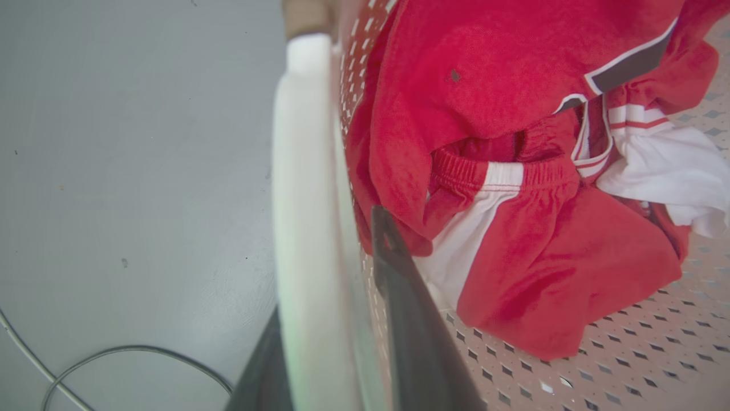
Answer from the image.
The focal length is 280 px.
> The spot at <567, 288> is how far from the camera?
19.0cm.
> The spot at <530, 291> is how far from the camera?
19.4cm.
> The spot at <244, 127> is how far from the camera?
21.6cm.
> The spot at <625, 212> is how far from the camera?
19.5cm.
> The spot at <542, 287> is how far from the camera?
19.2cm.
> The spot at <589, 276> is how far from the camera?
19.3cm.
